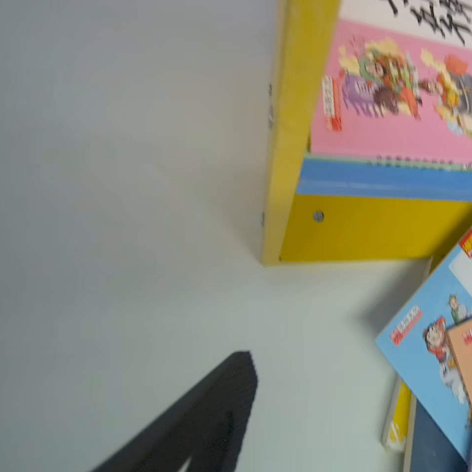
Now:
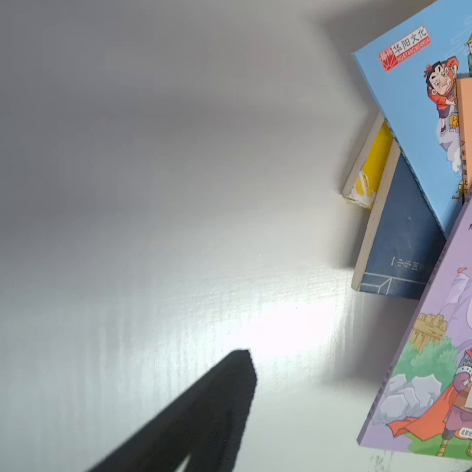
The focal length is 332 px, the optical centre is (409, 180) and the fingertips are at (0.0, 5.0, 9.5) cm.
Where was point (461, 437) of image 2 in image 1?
out of view
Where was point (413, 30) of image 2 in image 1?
[409, 310]
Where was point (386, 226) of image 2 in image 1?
[416, 466]
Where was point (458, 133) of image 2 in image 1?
[457, 371]
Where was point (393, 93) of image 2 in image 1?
[403, 358]
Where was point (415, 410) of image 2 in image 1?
out of view
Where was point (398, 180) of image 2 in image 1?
[419, 423]
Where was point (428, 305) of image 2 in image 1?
out of view
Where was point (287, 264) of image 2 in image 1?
out of view
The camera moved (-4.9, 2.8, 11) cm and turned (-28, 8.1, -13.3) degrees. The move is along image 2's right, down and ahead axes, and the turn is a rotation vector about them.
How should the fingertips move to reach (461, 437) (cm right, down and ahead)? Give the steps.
Match in image 1: out of view, so can't triangulate
Estimated depth ≈ 20.8 cm
Right of the camera ≈ 3.3 cm
Down from the camera ≈ 15.1 cm
Offset = (right, down, depth) − fingertips = (3.3, 15.1, 20.8) − (0.0, 5.0, 9.5) = (3.3, 10.1, 11.3) cm
Between the fingers? no
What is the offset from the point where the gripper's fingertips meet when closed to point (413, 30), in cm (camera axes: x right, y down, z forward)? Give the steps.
Match in image 1: (409, 310)
Lens distortion: small, but non-square pixels can throw off triangulation
Estimated depth ≈ 17.2 cm
Right of the camera ≈ 0.2 cm
Down from the camera ≈ -7.3 cm
Offset = (right, down, depth) − fingertips = (0.2, -7.3, 17.2) − (0.0, 5.0, 9.5) = (0.2, -12.3, 7.7) cm
Between the fingers? no
